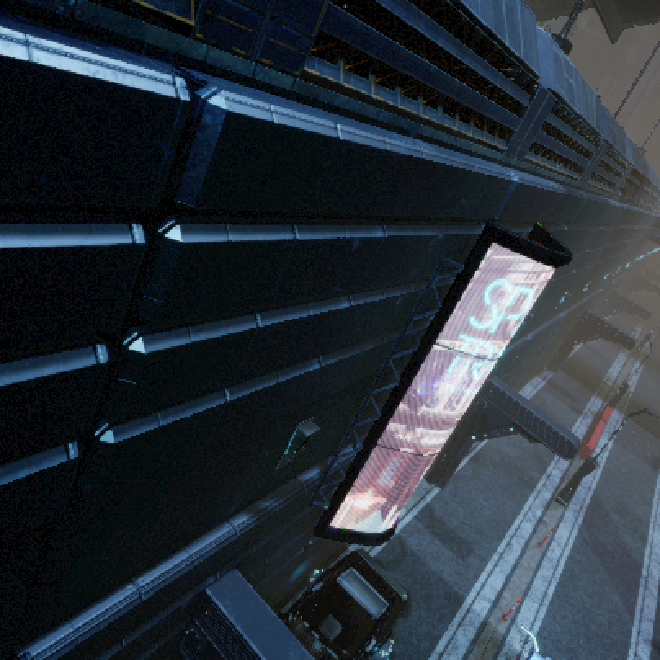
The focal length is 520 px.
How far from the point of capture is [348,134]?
14.0ft

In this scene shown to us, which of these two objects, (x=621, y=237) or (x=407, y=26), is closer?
(x=407, y=26)

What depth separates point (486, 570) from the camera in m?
17.4

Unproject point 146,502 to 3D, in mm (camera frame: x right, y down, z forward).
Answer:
(-1868, 1779, 6003)

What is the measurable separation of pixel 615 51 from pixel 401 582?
6072 cm

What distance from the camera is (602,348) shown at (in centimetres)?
4286

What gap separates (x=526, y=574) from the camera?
17882 millimetres

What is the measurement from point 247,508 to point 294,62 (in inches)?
262

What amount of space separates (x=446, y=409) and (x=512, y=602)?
6997 millimetres

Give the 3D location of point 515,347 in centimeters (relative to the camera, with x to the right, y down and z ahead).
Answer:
(686, 60, 1848)

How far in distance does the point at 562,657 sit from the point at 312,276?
16402 mm

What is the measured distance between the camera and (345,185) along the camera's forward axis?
4.61 m

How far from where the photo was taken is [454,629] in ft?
49.9

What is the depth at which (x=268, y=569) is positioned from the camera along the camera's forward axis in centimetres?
1054

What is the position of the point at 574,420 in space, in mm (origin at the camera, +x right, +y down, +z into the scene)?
(14293, 5242, 29153)

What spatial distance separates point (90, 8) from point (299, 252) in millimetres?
2384

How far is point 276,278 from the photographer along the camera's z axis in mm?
4755

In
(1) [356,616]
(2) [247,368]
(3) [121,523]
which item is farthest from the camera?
(1) [356,616]

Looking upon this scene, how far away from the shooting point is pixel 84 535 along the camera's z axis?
553 centimetres

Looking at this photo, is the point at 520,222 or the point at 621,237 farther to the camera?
the point at 621,237

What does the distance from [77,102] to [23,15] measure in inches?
19.3

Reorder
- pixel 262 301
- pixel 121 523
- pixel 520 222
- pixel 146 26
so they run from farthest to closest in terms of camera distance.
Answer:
pixel 520 222 → pixel 121 523 → pixel 262 301 → pixel 146 26
